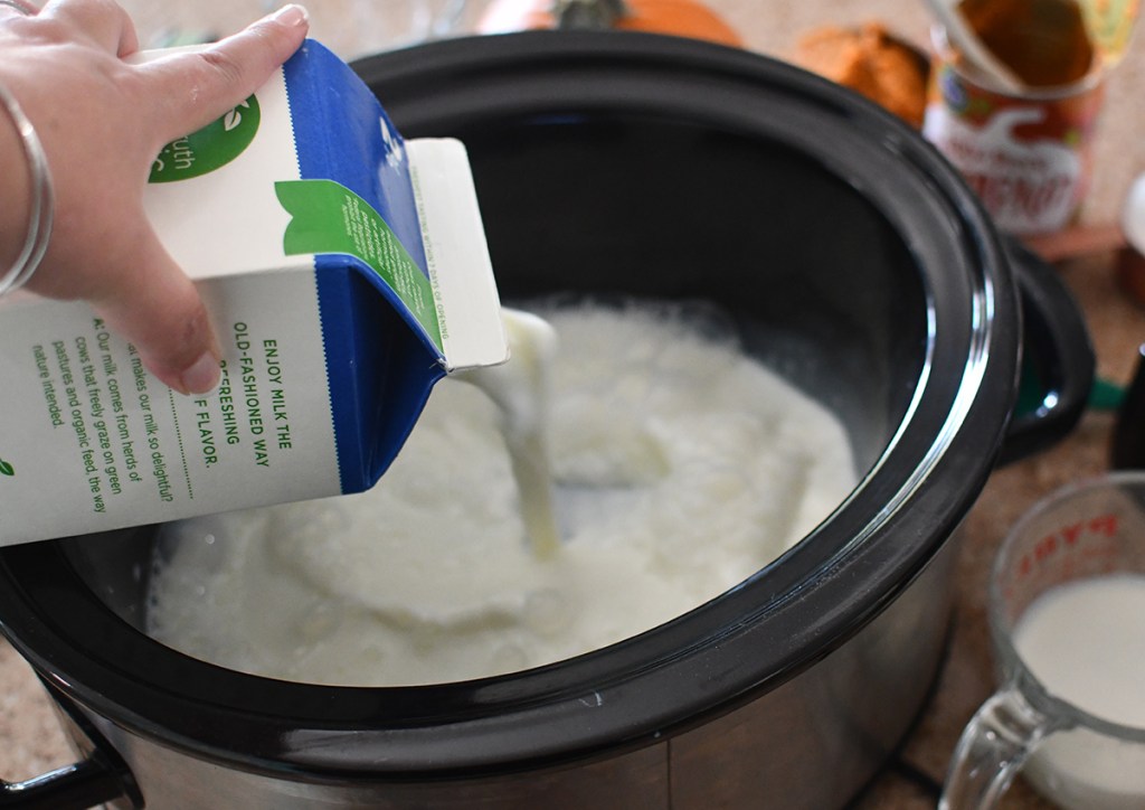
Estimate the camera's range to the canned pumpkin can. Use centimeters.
107.4

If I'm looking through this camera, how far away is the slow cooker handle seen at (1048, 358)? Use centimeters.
90.6

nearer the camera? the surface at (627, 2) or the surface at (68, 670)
surface at (68, 670)

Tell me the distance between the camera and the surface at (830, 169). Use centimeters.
91.7

